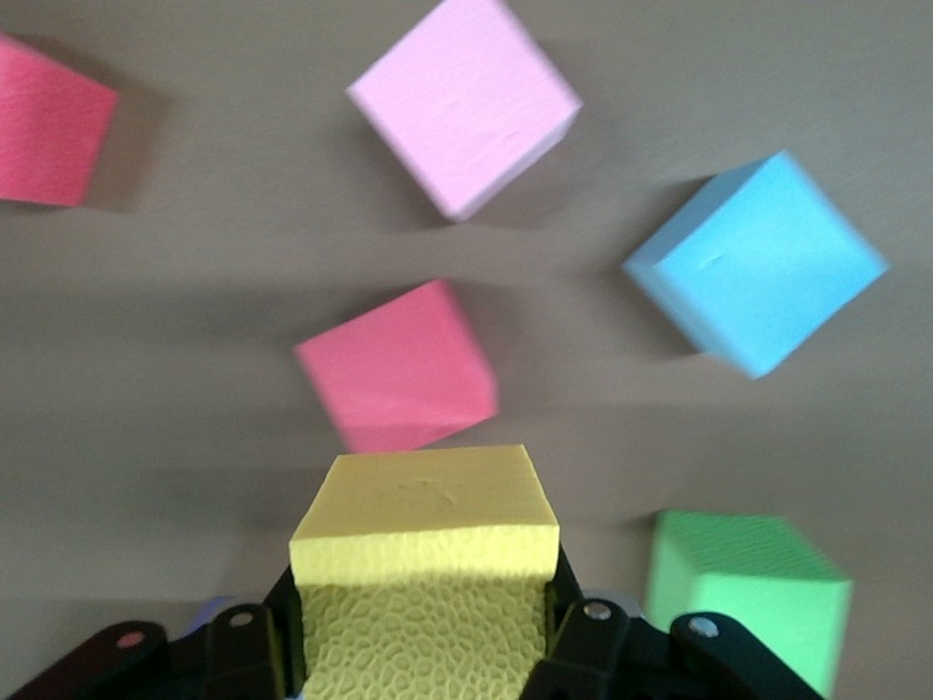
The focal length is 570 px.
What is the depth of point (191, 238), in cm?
27.8
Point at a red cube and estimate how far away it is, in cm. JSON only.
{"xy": [398, 366], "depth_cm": 22.5}
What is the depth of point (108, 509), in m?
0.307
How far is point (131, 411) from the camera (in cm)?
29.6
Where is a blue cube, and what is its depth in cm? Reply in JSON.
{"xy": [757, 263], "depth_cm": 21.6}
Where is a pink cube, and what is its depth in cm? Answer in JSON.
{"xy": [462, 99], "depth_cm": 20.3}
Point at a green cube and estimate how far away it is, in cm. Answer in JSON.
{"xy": [744, 591], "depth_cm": 23.4}
